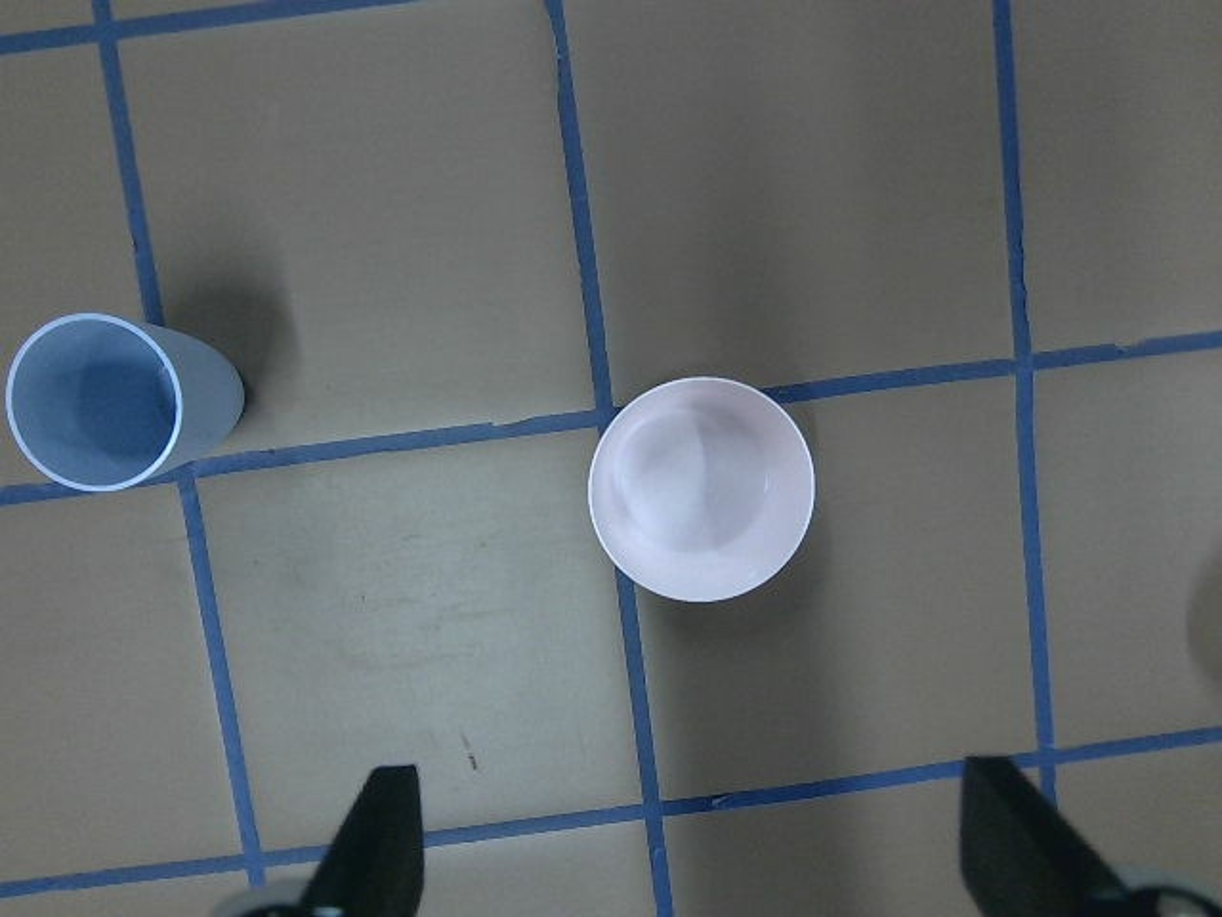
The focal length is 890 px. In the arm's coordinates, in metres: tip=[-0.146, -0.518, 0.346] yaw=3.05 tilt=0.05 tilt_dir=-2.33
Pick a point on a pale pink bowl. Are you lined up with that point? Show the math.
Pale pink bowl: pixel (701, 488)
Going straight down, the gripper lands at: (624, 518)
Error right in the image ≈ 0.044 m
Error up in the image ≈ 0.016 m
Image right, in the arm's axes = (cos(yaw), sin(yaw)) = (cos(3.05), sin(3.05)) = (-0.996, 0.091)
Image up, in the arm's axes = (-sin(yaw), cos(yaw)) = (-0.091, -0.996)
Move = error right × image right + error up × image up = 0.044 × (-0.996, 0.091) + 0.016 × (-0.091, -0.996) = (-0.045, -0.012) m
Goal = tip + move = (-0.146, -0.518) + (-0.045, -0.012) = (-0.191, -0.530) m
Distance to move = √((-0.045)² + (-0.012)²) = 0.047 m
Lined up (within 0.02 m)? 0.047 ≥ 0.02, so no
